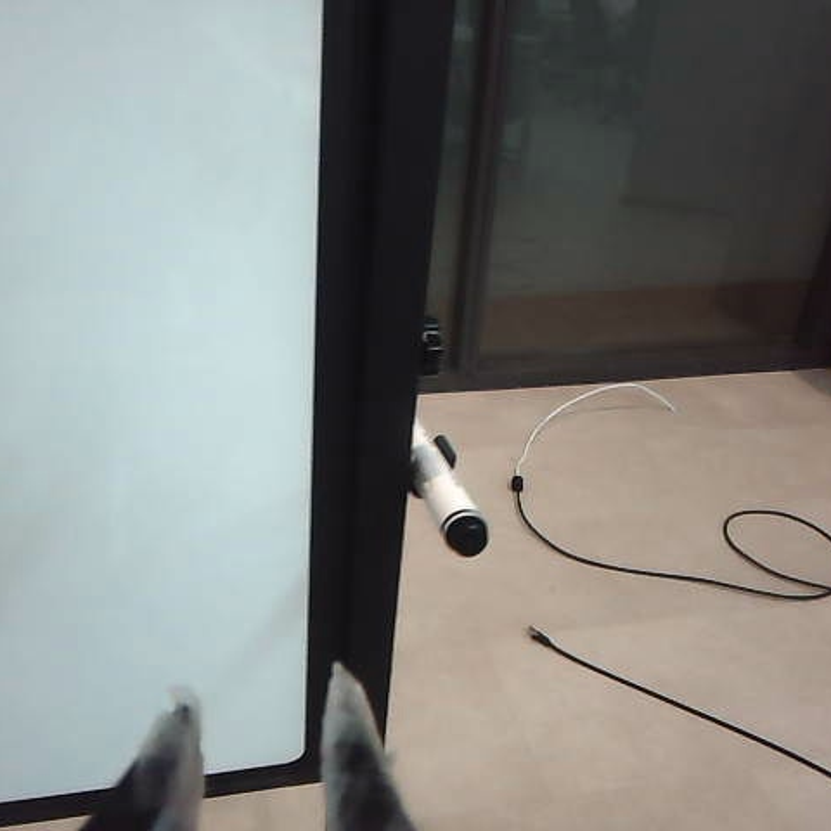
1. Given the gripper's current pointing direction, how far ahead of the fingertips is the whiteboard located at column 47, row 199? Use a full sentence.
Looking down the gripper's axis, the fingertips are behind the whiteboard located at column 47, row 199 by 7.0 in.
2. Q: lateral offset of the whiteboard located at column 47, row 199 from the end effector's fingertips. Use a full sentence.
The arm's lateral step to align the jaws with the whiteboard located at column 47, row 199 is 3.3 in left.
